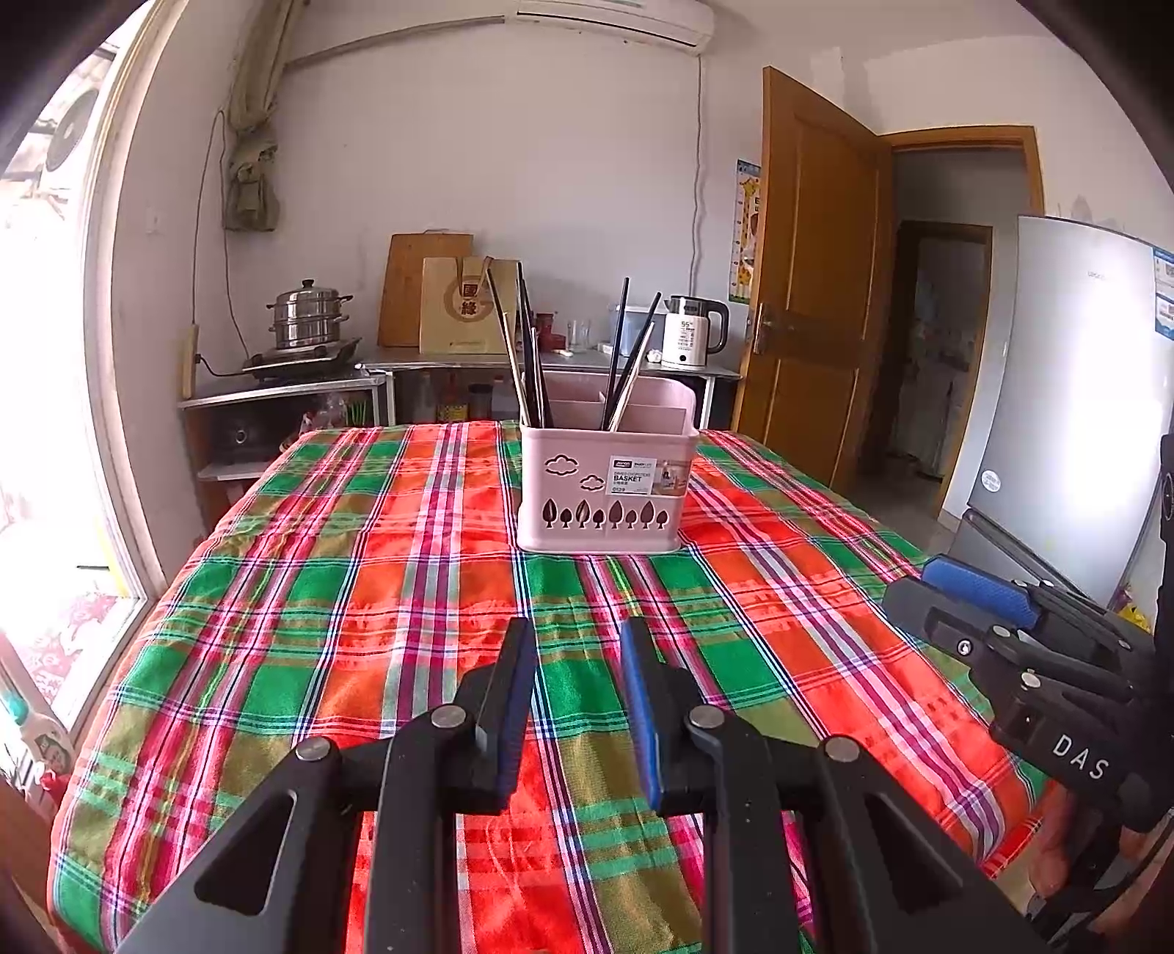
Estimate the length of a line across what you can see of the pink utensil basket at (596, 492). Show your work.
Real size ≈ 13.8 cm
Edge pixels: (522, 460), (690, 470)
Size in pixels = √((690 − 522)² + (470 − 460)²) = 168 px
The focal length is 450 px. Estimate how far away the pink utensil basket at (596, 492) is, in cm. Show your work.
Distance from the camera = focal length × real size / size in pixels = 450 × 13.8 / 168 = 37.0 cm
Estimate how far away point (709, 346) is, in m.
1.351
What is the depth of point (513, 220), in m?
1.408
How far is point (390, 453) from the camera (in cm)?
56.2
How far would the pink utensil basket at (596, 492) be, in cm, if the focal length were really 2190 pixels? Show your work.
Distance from the camera = focal length × real size / size in pixels = 2190 × 13.8 / 168 = 179.9 cm
